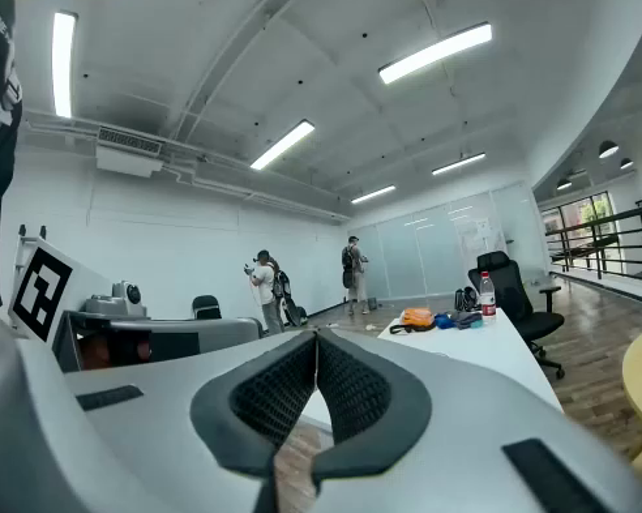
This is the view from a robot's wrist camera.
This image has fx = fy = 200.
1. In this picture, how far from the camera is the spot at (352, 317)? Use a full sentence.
The estimated depth of the spot at (352, 317) from the camera is 186.9 in.
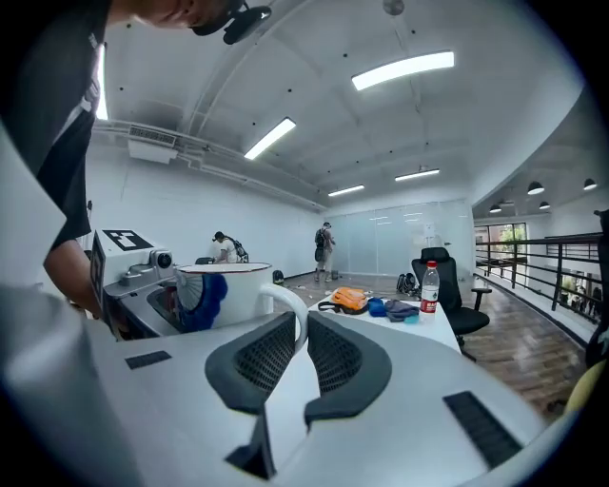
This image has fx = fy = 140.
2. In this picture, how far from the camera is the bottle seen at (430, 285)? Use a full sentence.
The estimated depth of the bottle seen at (430, 285) from the camera is 16.3 in.
